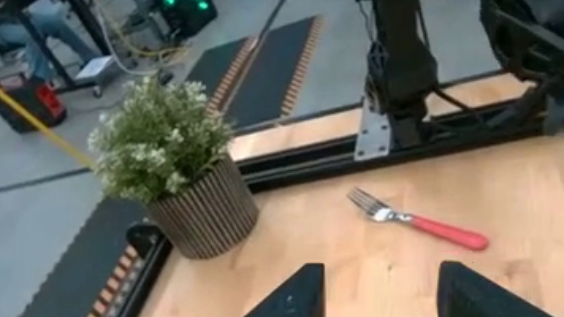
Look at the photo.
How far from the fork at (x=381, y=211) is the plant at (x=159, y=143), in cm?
27.7 cm.
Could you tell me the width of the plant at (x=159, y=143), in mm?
159 mm.
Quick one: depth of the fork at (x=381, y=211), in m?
0.643 m.
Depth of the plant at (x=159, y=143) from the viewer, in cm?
59.5 cm.
